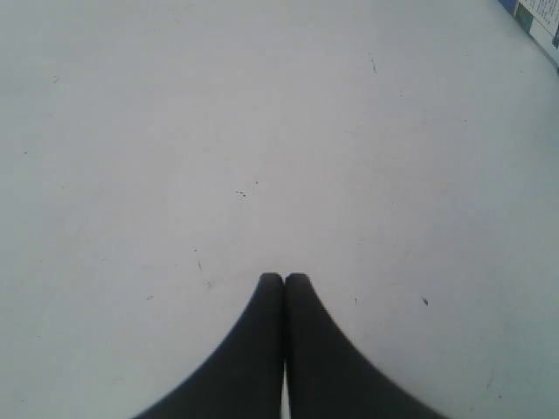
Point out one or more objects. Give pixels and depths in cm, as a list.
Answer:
- box (534, 17): 46.3 cm

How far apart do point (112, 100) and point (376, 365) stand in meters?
0.320

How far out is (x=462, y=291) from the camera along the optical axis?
246 millimetres

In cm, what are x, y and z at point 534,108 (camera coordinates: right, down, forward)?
(22.6, -7.2, 38.3)

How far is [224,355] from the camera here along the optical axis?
0.253 feet

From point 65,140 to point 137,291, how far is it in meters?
0.173

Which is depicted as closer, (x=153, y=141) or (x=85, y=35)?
(x=153, y=141)

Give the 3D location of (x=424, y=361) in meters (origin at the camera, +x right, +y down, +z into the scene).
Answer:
(0.073, 0.086, 0.217)

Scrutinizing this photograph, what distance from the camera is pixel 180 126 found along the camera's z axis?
368 millimetres

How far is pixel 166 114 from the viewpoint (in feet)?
1.247

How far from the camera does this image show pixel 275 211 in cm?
29.2

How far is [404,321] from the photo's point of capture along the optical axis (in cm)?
23.3

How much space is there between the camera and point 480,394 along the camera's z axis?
0.674 feet

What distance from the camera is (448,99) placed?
0.395 m

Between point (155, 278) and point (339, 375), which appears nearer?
point (339, 375)

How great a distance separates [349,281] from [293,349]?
6.89 inches

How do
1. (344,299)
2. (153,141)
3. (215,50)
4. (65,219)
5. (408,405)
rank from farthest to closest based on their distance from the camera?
(215,50) > (153,141) > (65,219) > (344,299) > (408,405)

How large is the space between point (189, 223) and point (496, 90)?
31.1cm
